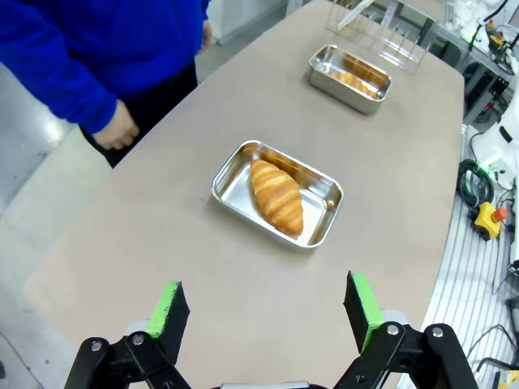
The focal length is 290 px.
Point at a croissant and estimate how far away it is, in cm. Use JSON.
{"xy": [276, 194], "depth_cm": 44.8}
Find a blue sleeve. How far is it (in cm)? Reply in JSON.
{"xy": [33, 48], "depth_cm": 29.6}
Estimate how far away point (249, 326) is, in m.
0.396
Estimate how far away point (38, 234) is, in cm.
127.3
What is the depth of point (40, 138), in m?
1.541
